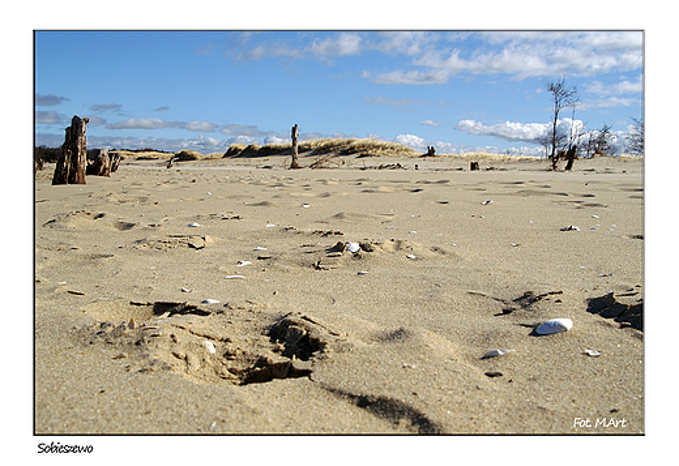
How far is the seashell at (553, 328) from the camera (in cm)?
182.9
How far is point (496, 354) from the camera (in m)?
1.680
